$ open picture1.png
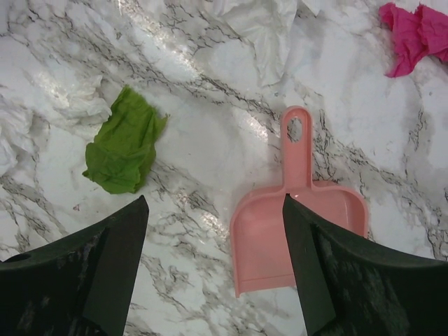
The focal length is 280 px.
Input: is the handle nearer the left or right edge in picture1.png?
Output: right
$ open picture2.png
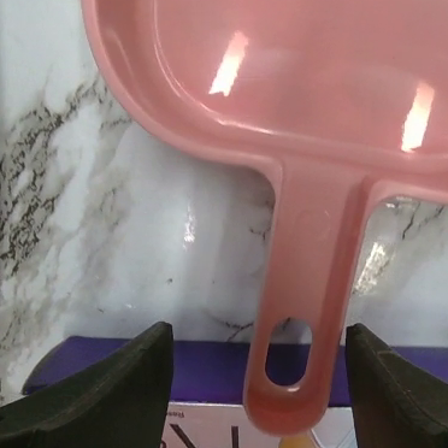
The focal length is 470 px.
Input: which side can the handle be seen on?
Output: right
